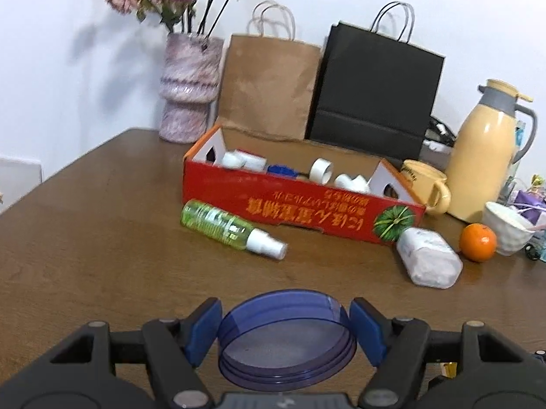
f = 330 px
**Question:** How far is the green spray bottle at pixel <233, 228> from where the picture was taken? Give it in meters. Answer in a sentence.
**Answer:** The depth of the green spray bottle at pixel <233, 228> is 0.356 m.

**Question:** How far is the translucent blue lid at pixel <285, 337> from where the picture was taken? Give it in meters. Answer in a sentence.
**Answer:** The depth of the translucent blue lid at pixel <285, 337> is 0.137 m.

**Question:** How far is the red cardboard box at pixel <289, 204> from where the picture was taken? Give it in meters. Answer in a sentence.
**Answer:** The depth of the red cardboard box at pixel <289, 204> is 0.418 m.

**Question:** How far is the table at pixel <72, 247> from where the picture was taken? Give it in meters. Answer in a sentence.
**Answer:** The depth of the table at pixel <72, 247> is 0.297 m.

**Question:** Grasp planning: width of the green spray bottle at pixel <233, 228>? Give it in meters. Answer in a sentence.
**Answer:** Side to side, the width of the green spray bottle at pixel <233, 228> is about 0.034 m.

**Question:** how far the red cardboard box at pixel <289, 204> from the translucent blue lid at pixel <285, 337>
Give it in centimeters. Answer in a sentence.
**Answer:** Measured in 3D, the distance from the red cardboard box at pixel <289, 204> to the translucent blue lid at pixel <285, 337> is 29.1 cm.

